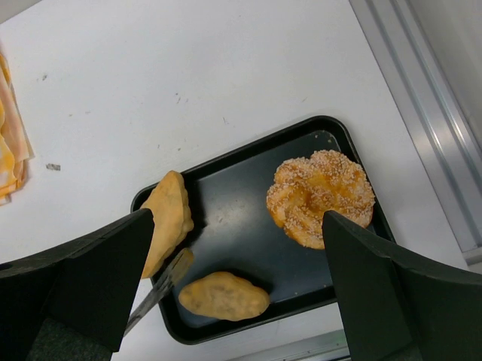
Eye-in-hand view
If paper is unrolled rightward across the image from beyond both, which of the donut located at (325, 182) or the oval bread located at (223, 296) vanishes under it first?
the oval bread

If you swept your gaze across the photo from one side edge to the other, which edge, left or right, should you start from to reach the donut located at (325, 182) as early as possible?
right

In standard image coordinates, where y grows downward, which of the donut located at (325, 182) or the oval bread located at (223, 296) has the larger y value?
the oval bread

